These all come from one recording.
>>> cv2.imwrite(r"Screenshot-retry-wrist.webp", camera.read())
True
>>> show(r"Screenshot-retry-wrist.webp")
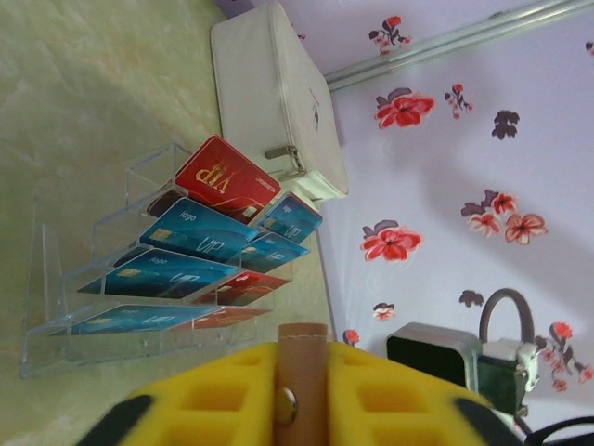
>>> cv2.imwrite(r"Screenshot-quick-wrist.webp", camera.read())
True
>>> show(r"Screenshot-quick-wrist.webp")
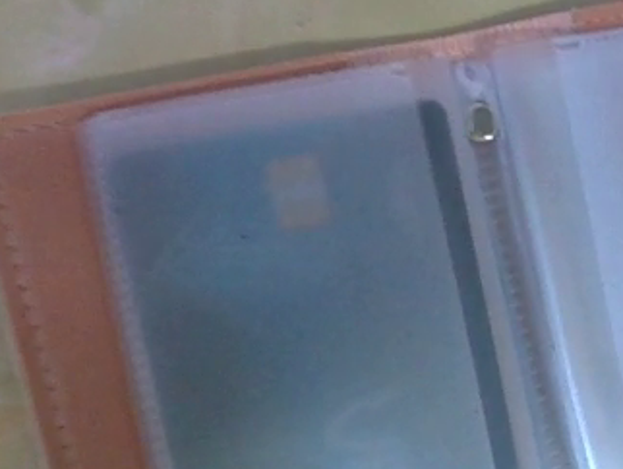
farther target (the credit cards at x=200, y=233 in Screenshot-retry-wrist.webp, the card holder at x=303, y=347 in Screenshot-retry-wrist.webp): the credit cards
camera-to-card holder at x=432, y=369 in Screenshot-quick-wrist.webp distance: 12.6 cm
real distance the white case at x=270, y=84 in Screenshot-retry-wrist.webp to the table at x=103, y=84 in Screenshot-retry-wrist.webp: 19.5 cm
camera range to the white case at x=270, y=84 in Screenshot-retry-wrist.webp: 42.1 cm
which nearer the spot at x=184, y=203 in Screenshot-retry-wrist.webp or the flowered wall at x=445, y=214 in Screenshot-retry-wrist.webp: the spot at x=184, y=203 in Screenshot-retry-wrist.webp
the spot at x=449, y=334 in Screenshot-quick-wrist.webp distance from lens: 12.7 cm
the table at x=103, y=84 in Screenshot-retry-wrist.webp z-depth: 27.5 cm
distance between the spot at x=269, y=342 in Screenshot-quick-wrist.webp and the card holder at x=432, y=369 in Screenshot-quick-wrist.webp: 2.8 cm
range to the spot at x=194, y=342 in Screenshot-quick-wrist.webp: 11.7 cm
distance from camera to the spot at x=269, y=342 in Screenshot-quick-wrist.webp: 12.0 cm
